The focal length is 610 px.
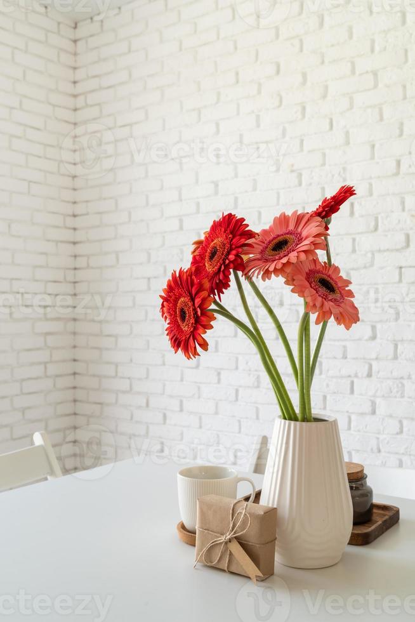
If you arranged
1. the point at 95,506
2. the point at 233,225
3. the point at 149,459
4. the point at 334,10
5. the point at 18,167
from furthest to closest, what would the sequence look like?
the point at 18,167 > the point at 334,10 > the point at 149,459 > the point at 95,506 > the point at 233,225

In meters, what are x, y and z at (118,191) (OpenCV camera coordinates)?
(-0.45, -0.61, 3.10)

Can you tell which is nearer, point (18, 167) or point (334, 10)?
point (334, 10)

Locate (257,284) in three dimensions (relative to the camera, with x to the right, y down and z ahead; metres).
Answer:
(0.21, -0.11, 2.57)

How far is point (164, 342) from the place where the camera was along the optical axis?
2.92 meters

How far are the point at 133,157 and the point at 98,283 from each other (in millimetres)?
670

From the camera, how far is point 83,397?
10.6 ft

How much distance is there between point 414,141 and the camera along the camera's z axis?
2.24 metres

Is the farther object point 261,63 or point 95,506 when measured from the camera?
point 261,63

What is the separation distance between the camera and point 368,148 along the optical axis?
7.68ft

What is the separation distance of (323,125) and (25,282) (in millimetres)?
1602

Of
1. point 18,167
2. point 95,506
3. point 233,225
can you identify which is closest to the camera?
point 233,225

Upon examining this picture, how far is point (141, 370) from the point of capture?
9.83ft

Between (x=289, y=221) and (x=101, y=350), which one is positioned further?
(x=101, y=350)

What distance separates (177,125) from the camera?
2.88 meters

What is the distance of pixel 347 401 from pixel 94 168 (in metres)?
1.80

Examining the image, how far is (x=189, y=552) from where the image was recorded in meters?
1.09

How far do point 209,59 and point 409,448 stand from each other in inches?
74.1

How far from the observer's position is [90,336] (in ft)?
10.5

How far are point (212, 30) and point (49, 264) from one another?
1394 mm

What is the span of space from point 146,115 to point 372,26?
116 cm

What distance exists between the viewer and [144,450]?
9.75 ft

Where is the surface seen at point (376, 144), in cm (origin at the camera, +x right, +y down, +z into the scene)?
(65, -64, 232)
